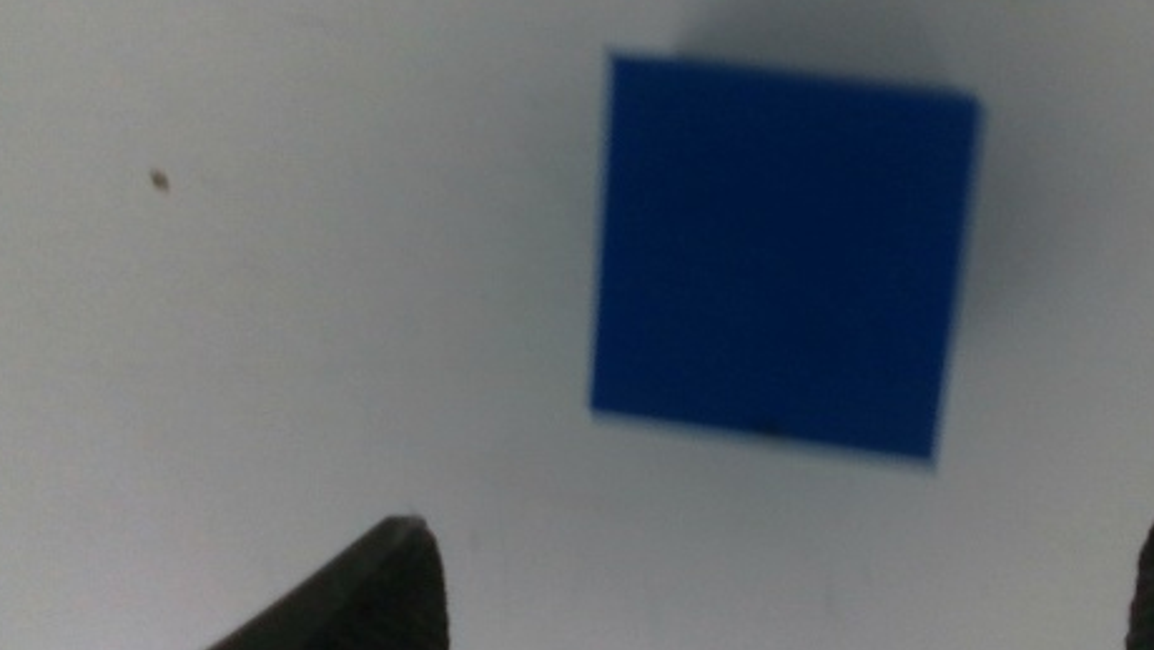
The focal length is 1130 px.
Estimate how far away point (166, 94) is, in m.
0.21
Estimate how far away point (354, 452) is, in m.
0.22
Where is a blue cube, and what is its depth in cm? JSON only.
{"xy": [783, 252], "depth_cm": 15.5}
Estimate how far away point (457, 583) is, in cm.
22.5
